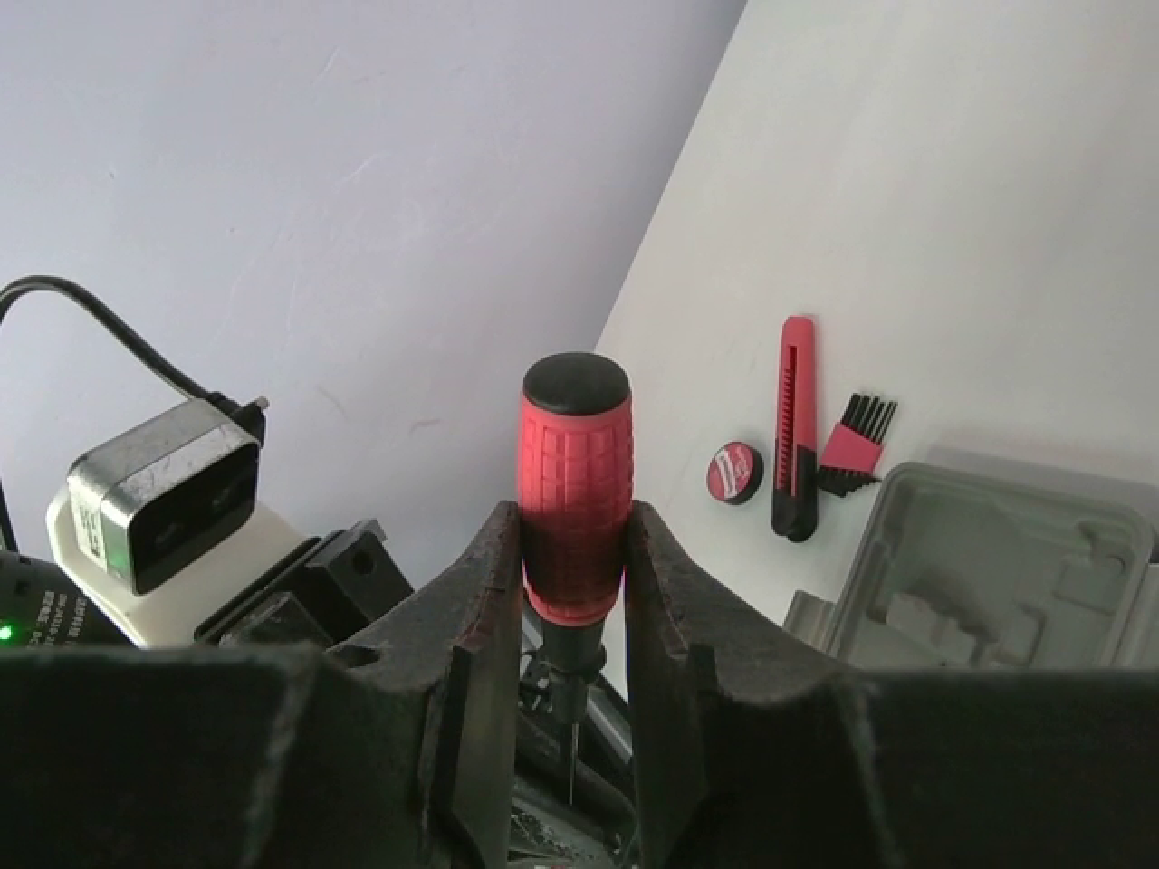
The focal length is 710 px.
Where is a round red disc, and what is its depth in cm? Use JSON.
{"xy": [734, 473], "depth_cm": 48.0}
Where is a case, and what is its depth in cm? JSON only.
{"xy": [1015, 562], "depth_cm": 31.5}
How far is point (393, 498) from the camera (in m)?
0.750
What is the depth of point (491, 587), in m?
0.097
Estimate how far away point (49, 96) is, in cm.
55.1
